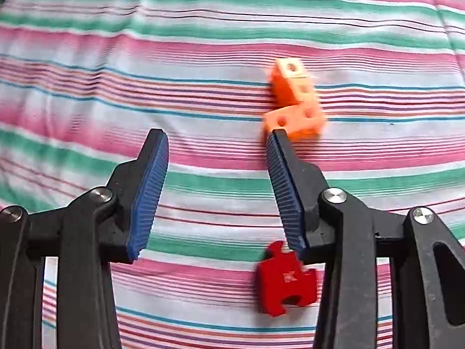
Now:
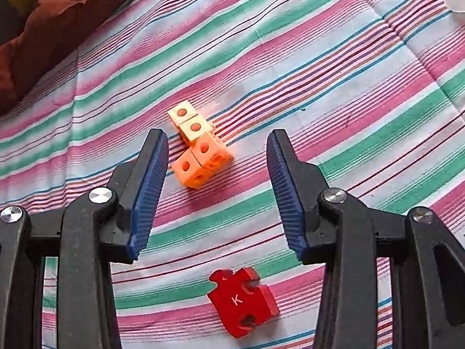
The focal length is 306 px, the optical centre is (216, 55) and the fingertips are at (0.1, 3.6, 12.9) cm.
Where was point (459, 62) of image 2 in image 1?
out of view
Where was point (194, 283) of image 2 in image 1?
[235, 245]
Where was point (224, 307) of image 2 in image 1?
[271, 281]
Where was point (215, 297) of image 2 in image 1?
[264, 268]
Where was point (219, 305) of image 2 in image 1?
[266, 277]
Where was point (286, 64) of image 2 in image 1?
[387, 77]
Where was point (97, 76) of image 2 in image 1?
out of view
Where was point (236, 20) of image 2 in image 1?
[353, 13]
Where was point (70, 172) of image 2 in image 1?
[112, 60]
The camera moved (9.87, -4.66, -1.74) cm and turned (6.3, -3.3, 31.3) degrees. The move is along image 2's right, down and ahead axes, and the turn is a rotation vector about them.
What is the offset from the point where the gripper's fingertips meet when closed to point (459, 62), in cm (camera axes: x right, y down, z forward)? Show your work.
Match in image 1: out of view, so can't triangulate
Depth by eye ≈ 16.7 cm
Right of the camera ≈ 17.3 cm
Down from the camera ≈ 0.5 cm
From the fingertips = (right, down, depth) - fingertips = (17.3, 0.5, 16.7) - (0.1, 3.6, 12.9) = (17.2, -3.1, 3.8) cm
Would closing now pinch that exact spot? no
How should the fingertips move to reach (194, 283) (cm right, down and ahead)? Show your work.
Match in image 1: (235, 245)
Lens distortion: too large to triangulate
Depth by eye ≈ 16.6 cm
Right of the camera ≈ -1.5 cm
Down from the camera ≈ 15.5 cm
From the fingertips = (right, down, depth) - fingertips = (-1.5, 15.5, 16.6) - (0.1, 3.6, 12.9) = (-1.6, 11.9, 3.7) cm
Would closing now pinch that exact spot? no
